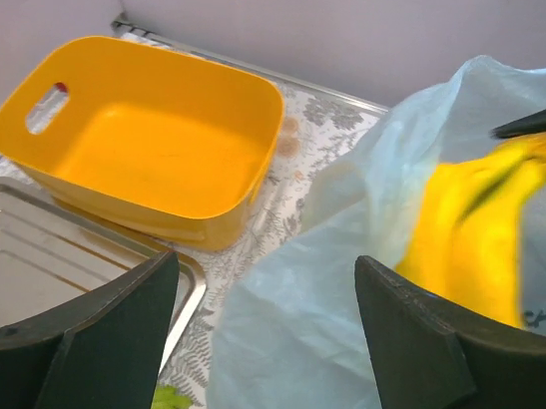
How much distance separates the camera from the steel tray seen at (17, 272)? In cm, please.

The camera is 46.8 cm from the steel tray seen at (17, 272).

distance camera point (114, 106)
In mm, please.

It's roughly 582 mm from the lens.

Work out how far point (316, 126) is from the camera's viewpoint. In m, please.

It's 0.591 m away.

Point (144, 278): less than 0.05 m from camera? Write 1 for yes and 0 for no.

0

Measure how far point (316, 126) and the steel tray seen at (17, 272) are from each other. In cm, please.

44.5 cm

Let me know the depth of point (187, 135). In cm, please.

About 57.1 cm.

